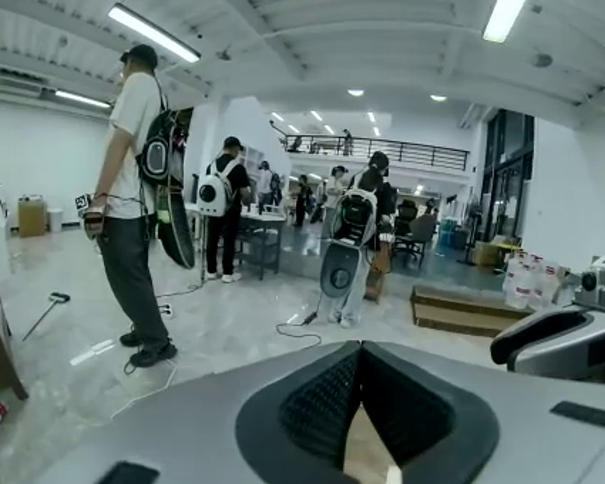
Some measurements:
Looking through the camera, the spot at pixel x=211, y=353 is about 1.393m away.
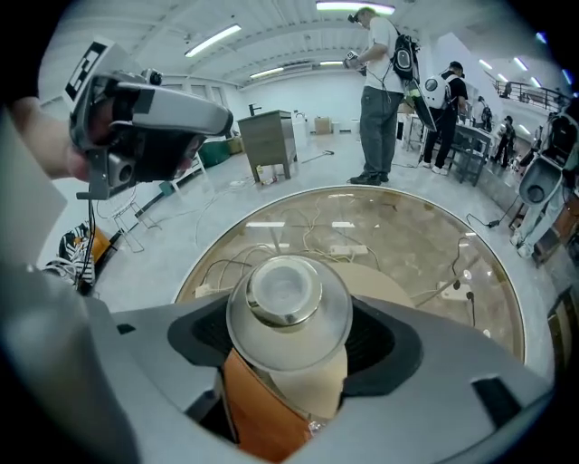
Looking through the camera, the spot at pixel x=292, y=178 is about 1.656m away.
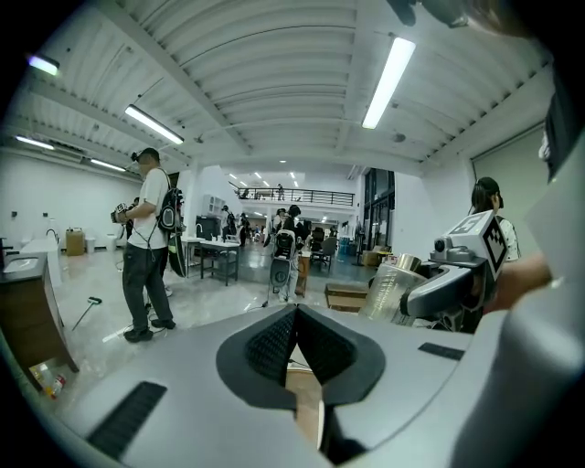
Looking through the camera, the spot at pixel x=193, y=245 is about 2.501m away.
